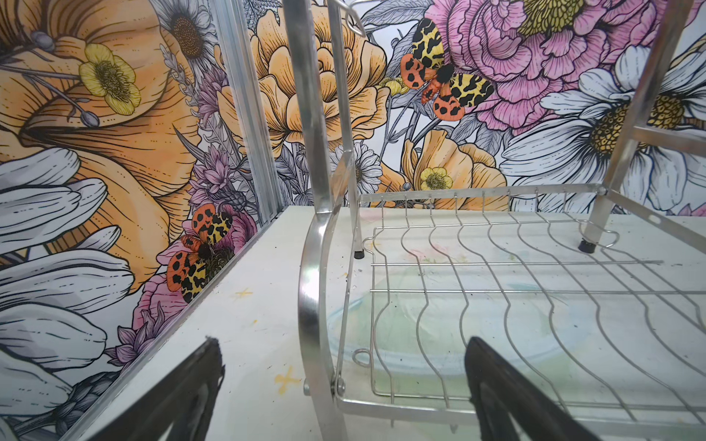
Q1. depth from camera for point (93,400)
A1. 26.8cm

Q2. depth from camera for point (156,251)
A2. 33.2cm

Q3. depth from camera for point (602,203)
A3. 30.7cm

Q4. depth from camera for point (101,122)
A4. 26.8cm

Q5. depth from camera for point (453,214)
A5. 45.1cm

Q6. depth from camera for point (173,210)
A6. 35.6cm

